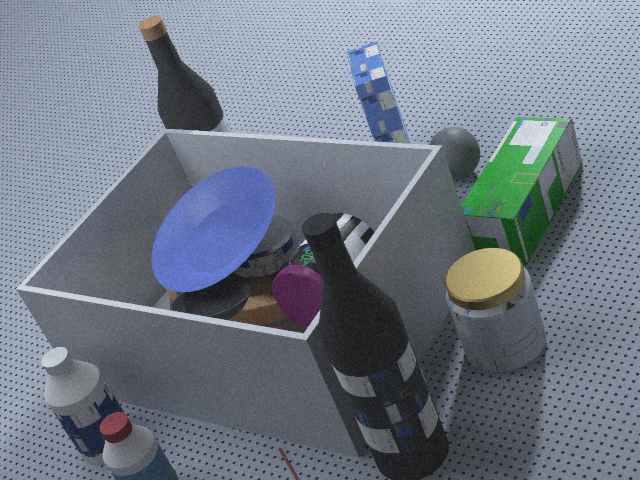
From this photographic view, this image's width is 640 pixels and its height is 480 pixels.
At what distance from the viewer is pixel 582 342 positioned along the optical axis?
1280 mm

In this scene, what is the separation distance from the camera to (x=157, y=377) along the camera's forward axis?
1.36 metres

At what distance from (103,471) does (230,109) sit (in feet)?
2.33

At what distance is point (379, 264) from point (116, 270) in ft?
1.30

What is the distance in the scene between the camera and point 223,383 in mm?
1291

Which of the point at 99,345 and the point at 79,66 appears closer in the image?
the point at 99,345

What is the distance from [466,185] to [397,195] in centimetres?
17.3

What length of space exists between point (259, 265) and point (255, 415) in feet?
0.62

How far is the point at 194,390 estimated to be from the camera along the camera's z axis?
4.374ft

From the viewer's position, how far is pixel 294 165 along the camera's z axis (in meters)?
1.47

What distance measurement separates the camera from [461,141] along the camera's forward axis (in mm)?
1526

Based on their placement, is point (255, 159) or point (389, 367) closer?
point (389, 367)

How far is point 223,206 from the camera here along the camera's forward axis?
1452mm

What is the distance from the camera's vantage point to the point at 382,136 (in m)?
1.53

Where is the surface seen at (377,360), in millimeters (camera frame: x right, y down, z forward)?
(52, 109, 1112)

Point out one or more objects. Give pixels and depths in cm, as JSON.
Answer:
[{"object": "plate", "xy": [213, 229], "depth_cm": 143.7}]

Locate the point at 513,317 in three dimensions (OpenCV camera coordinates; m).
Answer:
(0.193, 0.077, 1.235)
